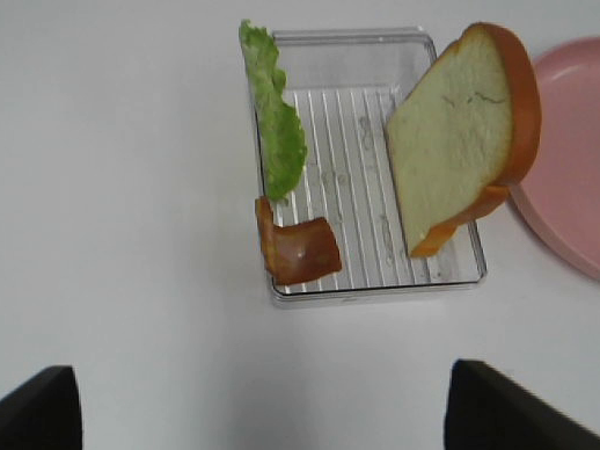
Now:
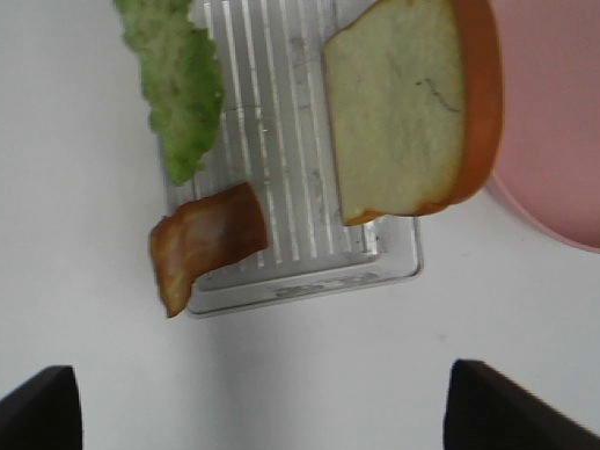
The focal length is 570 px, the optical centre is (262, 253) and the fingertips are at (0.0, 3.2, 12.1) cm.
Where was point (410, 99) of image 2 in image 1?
[463, 115]
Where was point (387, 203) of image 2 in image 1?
[450, 208]
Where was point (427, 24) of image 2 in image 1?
[472, 56]
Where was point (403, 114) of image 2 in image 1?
[459, 129]
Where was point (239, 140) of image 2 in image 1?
[317, 186]
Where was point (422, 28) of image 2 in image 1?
[468, 61]
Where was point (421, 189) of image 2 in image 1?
[479, 177]
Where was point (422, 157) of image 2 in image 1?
[478, 151]
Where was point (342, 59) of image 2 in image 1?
[402, 123]
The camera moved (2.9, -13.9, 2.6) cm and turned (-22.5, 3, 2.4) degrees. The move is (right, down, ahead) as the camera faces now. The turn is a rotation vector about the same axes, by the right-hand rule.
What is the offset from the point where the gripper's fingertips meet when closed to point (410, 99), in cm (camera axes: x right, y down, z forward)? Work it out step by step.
In image 1: (463, 115)
Lens distortion: small
With the camera's turn undone = (463, 115) rotated by (22.5, -3, -2.4) degrees = (455, -167)
Disparity in y = -167 - 99 = -266 px
Pixels from centre = -167 - 253 = -420 px
Depth = (focal length × move down - pixels from centre × move ahead) / disparity = (570 × (-13.9) - (-420) × 2.6) / (-266) = (-7923 - (-1092)) / (-266) = -6831 / (-266) = 25.7 cm
Right of the camera = (x - centre x) × depth / focal length = (410 - 262) × 25.7 / 570 = 6.7 cm
Down from the camera = (y - centre y) × depth / focal length = (99 - 253) × 25.7 / 570 = -6.9 cm
Offset = (right, down, depth) - fingertips = (6.7, -6.9, 25.7) - (0.0, 3.2, 12.1) = (6.7, -10.1, 13.6) cm
Between the fingers? no
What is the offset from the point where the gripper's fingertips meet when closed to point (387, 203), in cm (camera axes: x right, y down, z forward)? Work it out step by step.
In image 1: (450, 208)
Lens distortion: small
With the camera's turn undone = (450, 208) rotated by (22.5, -3, -2.4) degrees = (430, -43)
Disparity in y = -43 - 203 = -246 px
Pixels from centre = -43 - 253 = -296 px
Depth = (focal length × move down - pixels from centre × move ahead) / disparity = (570 × (-13.9) - (-296) × 2.6) / (-246) = (-7923 - (-769.6)) / (-246) = -7153.4 / (-246) = 29.1 cm
Right of the camera = (x - centre x) × depth / focal length = (387 - 262) × 29.1 / 570 = 6.4 cm
Down from the camera = (y - centre y) × depth / focal length = (203 - 253) × 29.1 / 570 = -2.6 cm
Offset = (right, down, depth) - fingertips = (6.4, -2.6, 29.1) - (0.0, 3.2, 12.1) = (6.4, -5.8, 17.0) cm
Between the fingers? no
